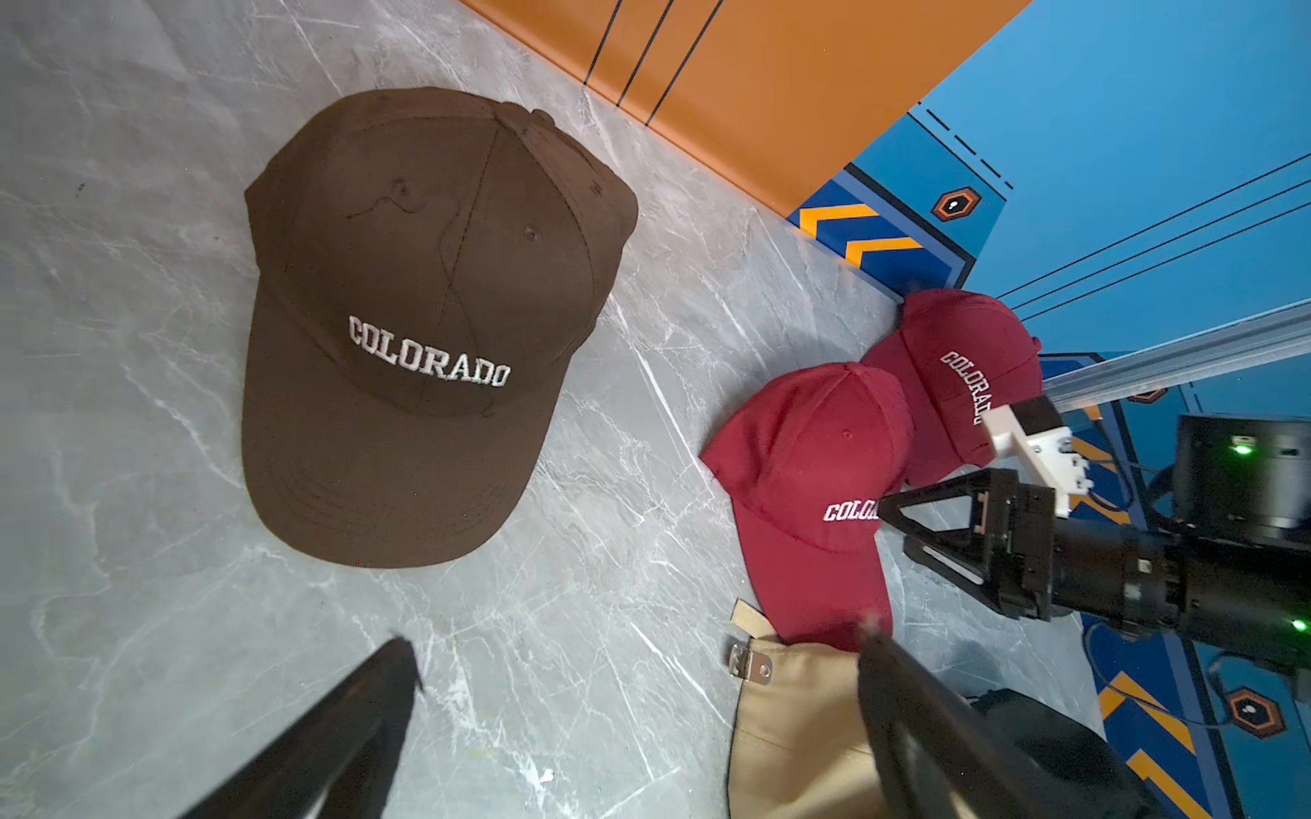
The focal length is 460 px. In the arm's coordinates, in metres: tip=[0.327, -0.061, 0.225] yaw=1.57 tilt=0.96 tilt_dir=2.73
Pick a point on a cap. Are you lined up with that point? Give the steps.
Cap: at (444, 226)
Where the gripper would land if lowered vertically: (461, 620)
Gap right in the image ≈ -0.049 m
Gap up in the image ≈ 0.149 m
Image right, in the arm's axes = (cos(yaw), sin(yaw)) = (cos(1.57), sin(1.57)) = (0.001, 1.000)
Image up, in the arm's axes = (-sin(yaw), cos(yaw)) = (-1.000, 0.001)
Move = gap right * image right + gap up * image up = -0.049 * (0.001, 1.000) + 0.149 * (-1.000, 0.001) = (-0.149, -0.049) m
New position = tip + move = (0.327, -0.061) + (-0.149, -0.049) = (0.178, -0.110) m
Distance to move = sqrt((-0.149)^2 + (-0.049)^2) = 0.157 m
Lined up (within 0.02 m)? 0.157 >= 0.02, so no
